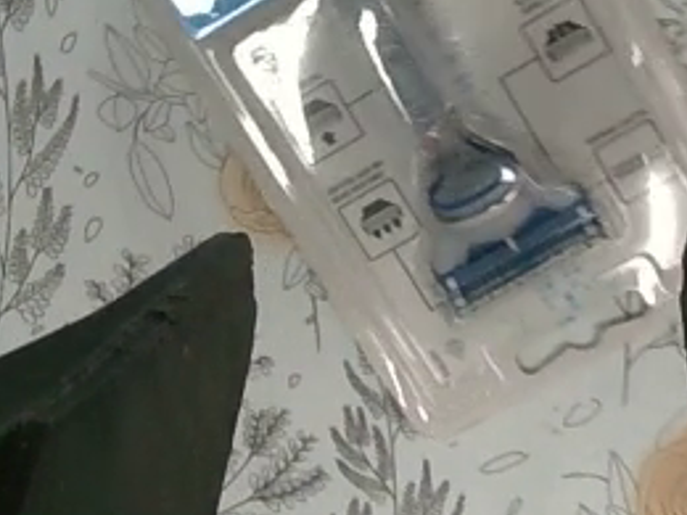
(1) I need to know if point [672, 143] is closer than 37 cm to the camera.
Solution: Yes.
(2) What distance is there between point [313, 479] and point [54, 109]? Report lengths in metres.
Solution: 0.117 m.
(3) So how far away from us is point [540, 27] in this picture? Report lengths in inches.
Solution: 9.4 in.
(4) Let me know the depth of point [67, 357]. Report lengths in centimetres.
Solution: 10.3 cm.
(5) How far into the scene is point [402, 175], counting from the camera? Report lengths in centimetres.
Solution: 25.7 cm.
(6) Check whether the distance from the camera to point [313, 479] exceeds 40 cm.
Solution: No.
